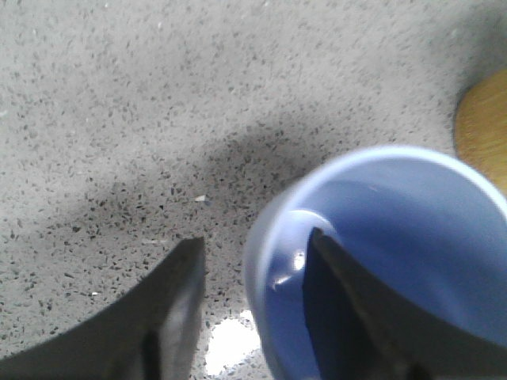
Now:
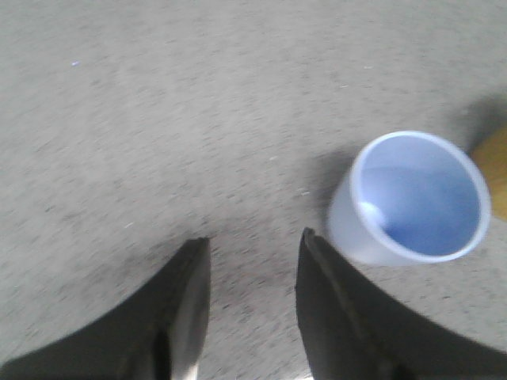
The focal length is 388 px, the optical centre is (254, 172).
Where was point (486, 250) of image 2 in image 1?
hidden
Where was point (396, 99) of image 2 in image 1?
[352, 21]
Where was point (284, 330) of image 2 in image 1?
out of view
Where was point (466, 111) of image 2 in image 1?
[457, 31]
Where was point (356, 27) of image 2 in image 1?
out of view
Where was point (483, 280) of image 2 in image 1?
hidden
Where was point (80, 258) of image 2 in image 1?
out of view
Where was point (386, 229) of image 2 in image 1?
hidden
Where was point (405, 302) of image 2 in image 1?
hidden
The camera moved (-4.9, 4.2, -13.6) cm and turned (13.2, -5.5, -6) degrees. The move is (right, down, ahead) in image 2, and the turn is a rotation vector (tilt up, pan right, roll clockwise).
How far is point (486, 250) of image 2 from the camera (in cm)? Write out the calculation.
In image 1: hidden, so can't triangulate
Depth ≈ 32.8 cm
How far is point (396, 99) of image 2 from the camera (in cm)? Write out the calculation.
In image 1: (352, 21)
Lens distortion: small
Without the rotation = (352, 21) rotated by (-13.2, 5.5, 6) degrees = (396, 126)
Parallax in y = 126 - 99 = 27 px
Pixels from centre = 126 - 172 = -46 px
Depth = (focal length * move down - pixels from centre * move ahead) / parallax = (388 * 4.2 - (-46) * (-13.6)) / 27 = (1629.6 - 625.6) / 27 = 1004 / 27 = 37.2 cm
